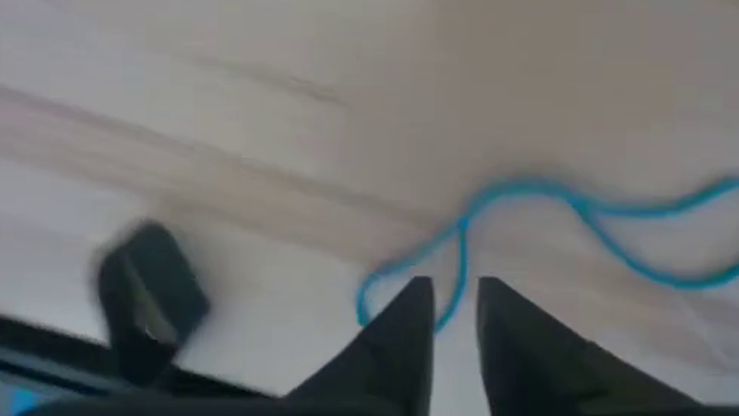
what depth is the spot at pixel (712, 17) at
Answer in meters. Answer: The spot at pixel (712, 17) sits about 0.11 m away.
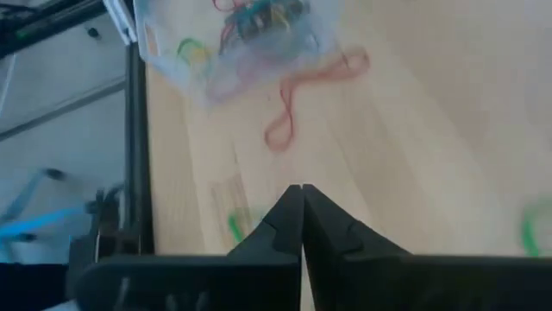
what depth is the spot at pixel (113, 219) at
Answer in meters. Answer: The spot at pixel (113, 219) sits about 0.24 m away.
